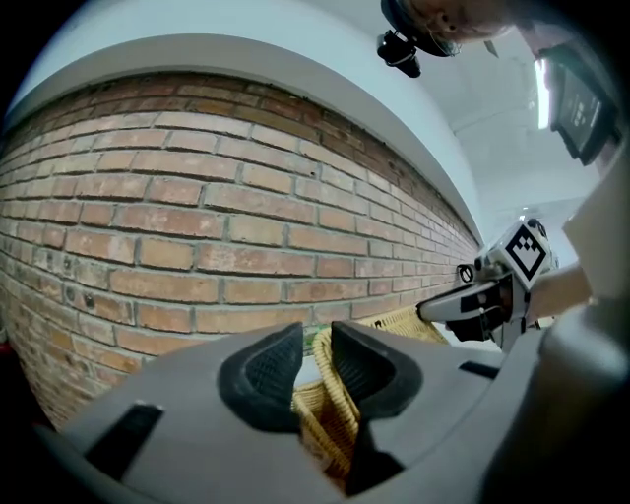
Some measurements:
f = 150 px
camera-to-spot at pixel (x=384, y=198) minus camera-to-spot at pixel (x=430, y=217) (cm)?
-19.7
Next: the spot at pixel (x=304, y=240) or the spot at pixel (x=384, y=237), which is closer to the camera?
spot at pixel (x=304, y=240)
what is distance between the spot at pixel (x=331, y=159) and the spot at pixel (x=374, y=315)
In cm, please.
46.9
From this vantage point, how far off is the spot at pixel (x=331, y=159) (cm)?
36.8
